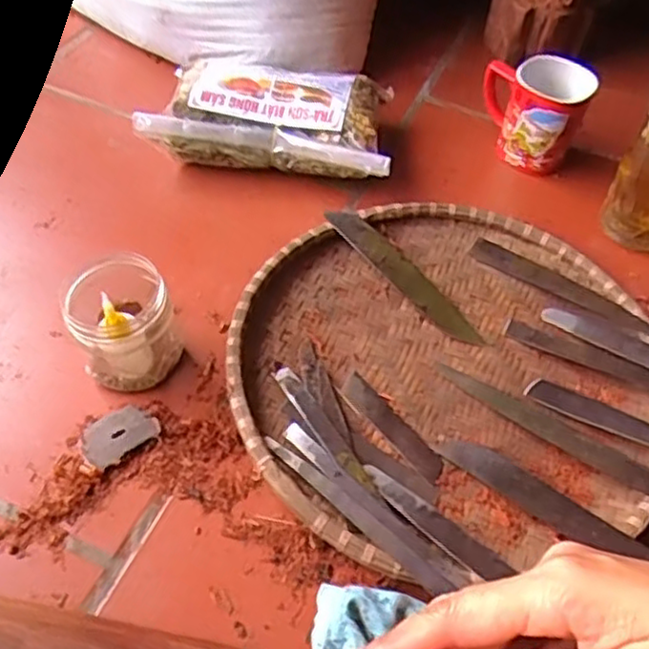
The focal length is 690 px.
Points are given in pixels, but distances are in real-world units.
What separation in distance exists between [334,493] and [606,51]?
27.73 inches

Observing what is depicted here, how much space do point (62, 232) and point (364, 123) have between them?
0.300 m

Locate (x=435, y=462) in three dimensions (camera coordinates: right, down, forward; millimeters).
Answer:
(81, 100, 499)

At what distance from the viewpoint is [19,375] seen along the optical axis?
53.4 cm

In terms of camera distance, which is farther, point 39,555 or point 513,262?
point 513,262

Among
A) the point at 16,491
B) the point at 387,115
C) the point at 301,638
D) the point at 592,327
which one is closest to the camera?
the point at 301,638

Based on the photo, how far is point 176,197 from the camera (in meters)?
0.669

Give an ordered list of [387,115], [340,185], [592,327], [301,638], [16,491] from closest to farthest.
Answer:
[301,638], [16,491], [592,327], [340,185], [387,115]

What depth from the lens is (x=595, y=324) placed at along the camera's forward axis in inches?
22.43

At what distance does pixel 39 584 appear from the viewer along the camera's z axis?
439mm

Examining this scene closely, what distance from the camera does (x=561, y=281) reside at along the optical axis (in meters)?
0.602

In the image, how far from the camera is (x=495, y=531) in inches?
18.53

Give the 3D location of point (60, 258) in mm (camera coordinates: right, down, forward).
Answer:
(-234, -59, 608)

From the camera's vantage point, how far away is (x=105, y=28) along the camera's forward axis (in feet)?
2.743

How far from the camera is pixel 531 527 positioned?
1.546ft

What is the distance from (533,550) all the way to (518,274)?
24.7 centimetres

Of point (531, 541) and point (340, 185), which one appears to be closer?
point (531, 541)

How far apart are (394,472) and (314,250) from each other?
216 mm

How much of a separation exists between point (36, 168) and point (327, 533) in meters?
0.486

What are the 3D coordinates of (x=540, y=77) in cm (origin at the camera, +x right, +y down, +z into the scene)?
(21.4, -24.4, 67.8)

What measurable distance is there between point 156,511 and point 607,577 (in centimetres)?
32.7

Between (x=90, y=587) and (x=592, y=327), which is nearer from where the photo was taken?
(x=90, y=587)

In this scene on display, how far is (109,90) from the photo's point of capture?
828 mm
